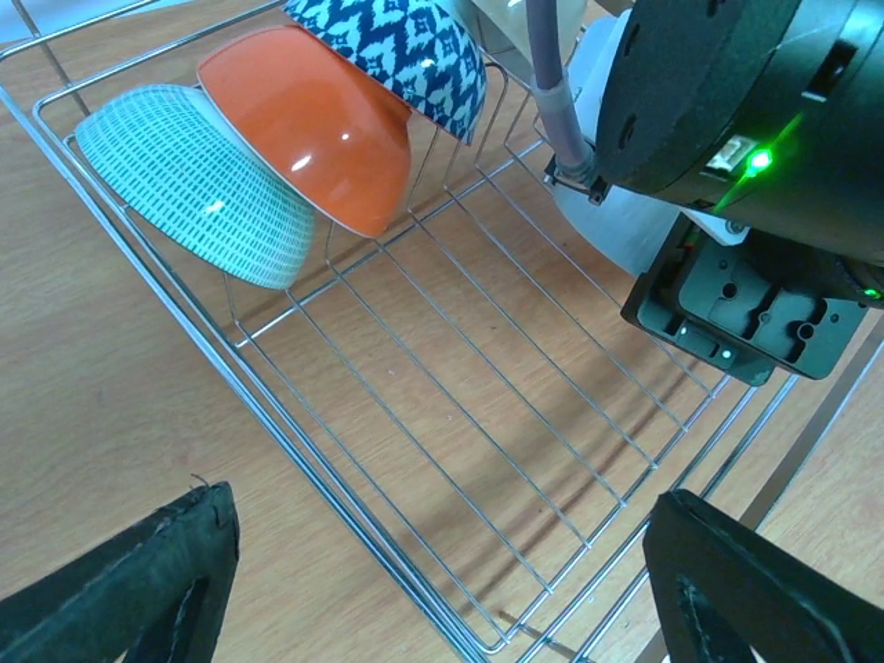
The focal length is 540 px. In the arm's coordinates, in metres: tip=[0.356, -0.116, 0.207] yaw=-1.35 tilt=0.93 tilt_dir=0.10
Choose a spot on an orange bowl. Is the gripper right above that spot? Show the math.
Orange bowl: at (318, 118)
Where the gripper would land: (378, 570)
Gap right in the image ≈ -0.042 m
Gap up in the image ≈ 0.163 m
Image right, in the arm's axes = (cos(yaw), sin(yaw)) = (cos(-1.35), sin(-1.35)) = (0.219, -0.976)
Image up, in the arm's axes = (-sin(yaw), cos(yaw)) = (0.976, 0.219)
Move = gap right × image right + gap up × image up = -0.042 × (0.219, -0.976) + 0.163 × (0.976, 0.219) = (0.150, 0.077) m
Target = tip + move = (0.356, -0.116) + (0.150, 0.077) = (0.506, -0.039) m
Distance to move = √(0.150² + 0.077²) = 0.169 m
Lined up (within 0.02 m)? 0.169 ≥ 0.02, so no
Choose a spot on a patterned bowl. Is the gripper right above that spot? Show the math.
Patterned bowl: at (158, 144)
Where the gripper would land: (378, 570)
Gap right in the image ≈ -0.099 m
Gap up in the image ≈ 0.138 m
Image right, in the arm's axes = (cos(yaw), sin(yaw)) = (cos(-1.35), sin(-1.35)) = (0.219, -0.976)
Image up, in the arm's axes = (-sin(yaw), cos(yaw)) = (0.976, 0.219)
Move = gap right × image right + gap up × image up = -0.099 × (0.219, -0.976) + 0.138 × (0.976, 0.219) = (0.113, 0.127) m
Target = tip + move = (0.356, -0.116) + (0.113, 0.127) = (0.469, 0.011) m
Distance to move = √(0.113² + 0.127²) = 0.170 m
Lined up (within 0.02 m)? 0.170 ≥ 0.02, so no
